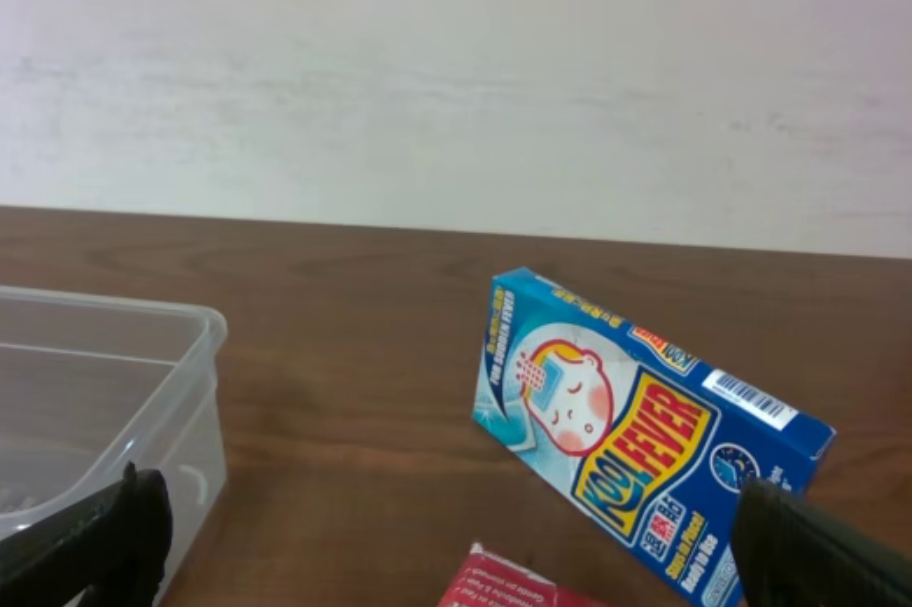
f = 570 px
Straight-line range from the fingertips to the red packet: 6 in.
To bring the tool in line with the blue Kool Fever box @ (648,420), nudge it right.
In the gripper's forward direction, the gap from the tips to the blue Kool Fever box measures 6 in.
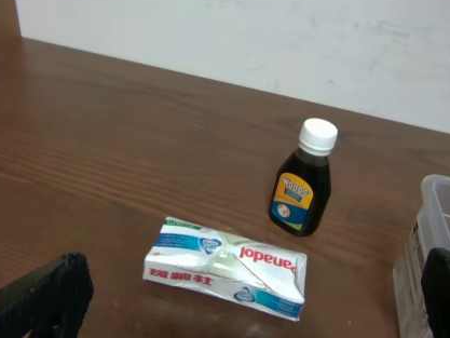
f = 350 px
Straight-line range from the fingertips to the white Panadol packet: 7 in.
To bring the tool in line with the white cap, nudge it right.
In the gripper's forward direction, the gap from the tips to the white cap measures 8 in.
